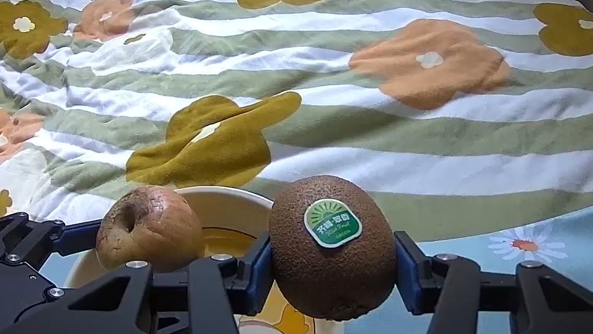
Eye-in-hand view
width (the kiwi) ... 0.040 metres
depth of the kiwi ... 0.116 metres
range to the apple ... 0.204 metres
